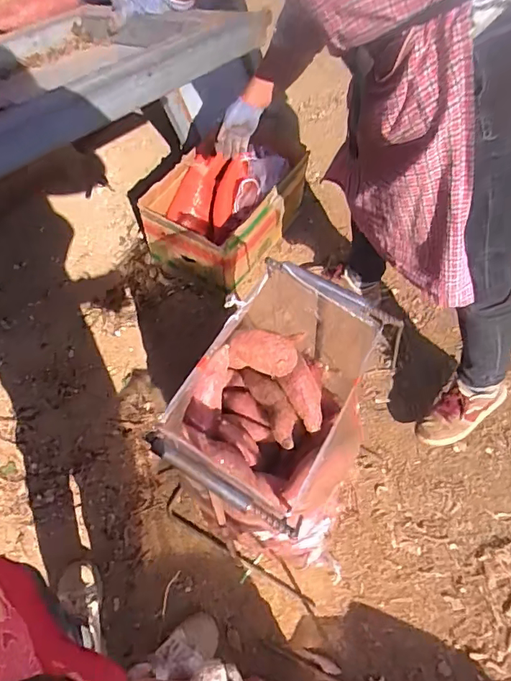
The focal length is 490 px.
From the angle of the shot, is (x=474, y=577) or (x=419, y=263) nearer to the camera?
(x=419, y=263)

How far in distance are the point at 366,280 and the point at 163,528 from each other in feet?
2.710

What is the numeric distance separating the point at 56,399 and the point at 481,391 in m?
1.052

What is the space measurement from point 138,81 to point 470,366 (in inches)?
33.14

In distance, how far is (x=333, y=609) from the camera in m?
1.048

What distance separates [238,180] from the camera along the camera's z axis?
1.365 meters

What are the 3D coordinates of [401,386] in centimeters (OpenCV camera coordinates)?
(38.8, 12.1, 129.5)

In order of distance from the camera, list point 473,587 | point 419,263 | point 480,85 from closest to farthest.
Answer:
point 480,85
point 419,263
point 473,587

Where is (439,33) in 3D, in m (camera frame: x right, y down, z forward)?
(0.246, -0.412, 0.649)

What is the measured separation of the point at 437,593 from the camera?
105.5cm

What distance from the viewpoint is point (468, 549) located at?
1.090 metres

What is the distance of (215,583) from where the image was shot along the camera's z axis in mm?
1085

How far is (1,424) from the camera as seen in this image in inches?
49.76

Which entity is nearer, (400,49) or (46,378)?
(400,49)

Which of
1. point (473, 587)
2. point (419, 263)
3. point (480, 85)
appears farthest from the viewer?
point (473, 587)

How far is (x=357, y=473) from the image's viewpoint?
3.852 feet

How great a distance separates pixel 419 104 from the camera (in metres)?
0.699

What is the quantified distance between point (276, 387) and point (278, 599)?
0.573 metres

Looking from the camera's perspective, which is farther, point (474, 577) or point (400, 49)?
point (474, 577)

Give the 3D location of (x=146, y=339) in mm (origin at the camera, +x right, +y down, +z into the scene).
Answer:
(-310, -3, 1387)

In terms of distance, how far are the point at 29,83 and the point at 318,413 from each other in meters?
0.647

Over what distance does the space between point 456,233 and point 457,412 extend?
489 millimetres

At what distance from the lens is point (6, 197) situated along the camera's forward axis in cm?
142.1
